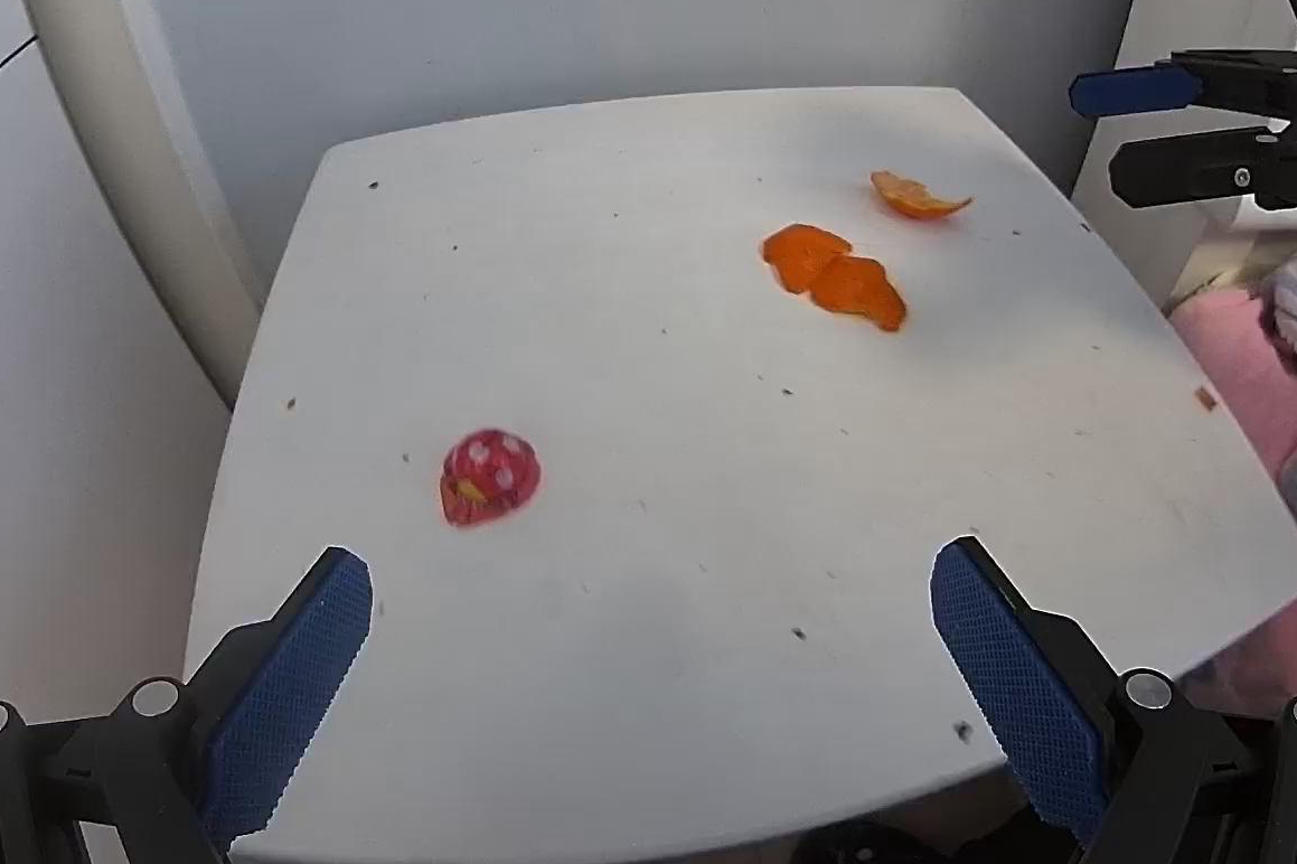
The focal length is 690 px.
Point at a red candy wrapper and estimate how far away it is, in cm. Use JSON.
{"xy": [488, 477], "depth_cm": 19.4}
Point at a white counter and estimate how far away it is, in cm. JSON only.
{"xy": [712, 638], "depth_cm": 16.8}
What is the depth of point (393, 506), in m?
0.20
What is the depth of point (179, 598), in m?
0.32
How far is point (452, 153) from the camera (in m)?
0.33
